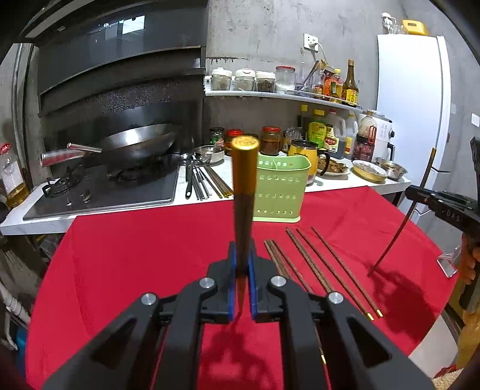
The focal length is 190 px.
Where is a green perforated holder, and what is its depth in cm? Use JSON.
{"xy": [282, 178], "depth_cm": 35.4}
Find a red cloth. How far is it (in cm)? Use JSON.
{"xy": [109, 259], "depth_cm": 28.3}
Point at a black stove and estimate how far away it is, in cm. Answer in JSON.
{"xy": [99, 184], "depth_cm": 53.3}
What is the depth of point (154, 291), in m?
0.245
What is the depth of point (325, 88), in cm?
69.7
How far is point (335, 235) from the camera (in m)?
0.365
